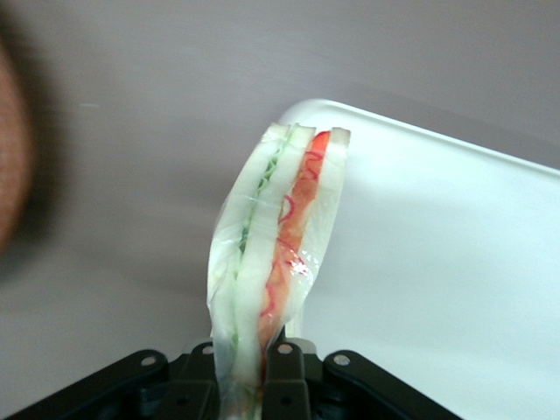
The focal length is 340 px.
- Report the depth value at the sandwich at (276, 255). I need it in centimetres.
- Somewhere near 12.7 cm.
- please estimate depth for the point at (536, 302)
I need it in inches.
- Depth: 11.6 in.
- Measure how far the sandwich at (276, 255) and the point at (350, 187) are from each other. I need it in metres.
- ~0.166 m
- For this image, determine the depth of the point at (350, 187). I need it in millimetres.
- Maybe 278 mm.
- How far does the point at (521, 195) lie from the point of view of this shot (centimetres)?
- Close to 27.5 cm.
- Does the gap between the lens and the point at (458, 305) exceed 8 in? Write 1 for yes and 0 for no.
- 1
